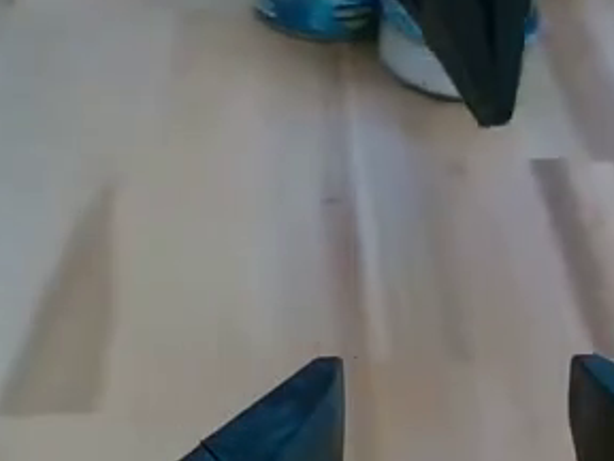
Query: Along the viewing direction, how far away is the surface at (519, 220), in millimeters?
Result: 306 mm
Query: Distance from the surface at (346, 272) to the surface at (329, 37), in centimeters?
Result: 16.6 cm
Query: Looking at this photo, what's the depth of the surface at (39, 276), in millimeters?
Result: 276 mm
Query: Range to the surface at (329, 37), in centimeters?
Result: 39.3 cm
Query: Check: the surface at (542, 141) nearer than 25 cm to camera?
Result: no
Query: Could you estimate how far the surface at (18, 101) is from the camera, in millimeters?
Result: 347 mm
